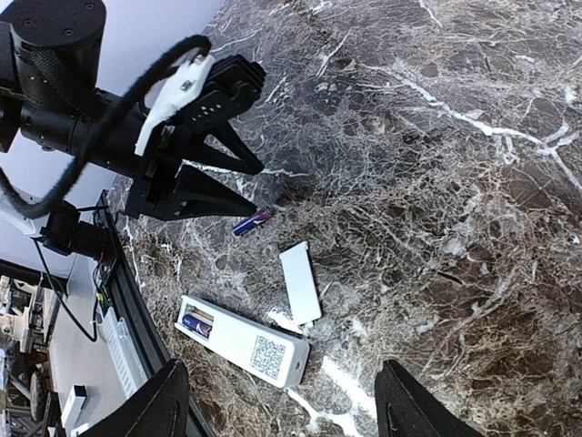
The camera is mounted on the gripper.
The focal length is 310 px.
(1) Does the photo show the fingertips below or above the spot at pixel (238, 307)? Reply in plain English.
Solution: The fingertips appear below the spot at pixel (238, 307) in the photo.
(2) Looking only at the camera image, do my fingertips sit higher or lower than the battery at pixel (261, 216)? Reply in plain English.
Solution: The fingertips are lower in the camera image.
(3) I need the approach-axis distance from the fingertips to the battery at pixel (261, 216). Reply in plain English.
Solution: Approximately 18.7 cm.
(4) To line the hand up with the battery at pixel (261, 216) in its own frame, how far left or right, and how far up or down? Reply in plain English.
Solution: Shift 1.9 cm left and 2.8 cm down.
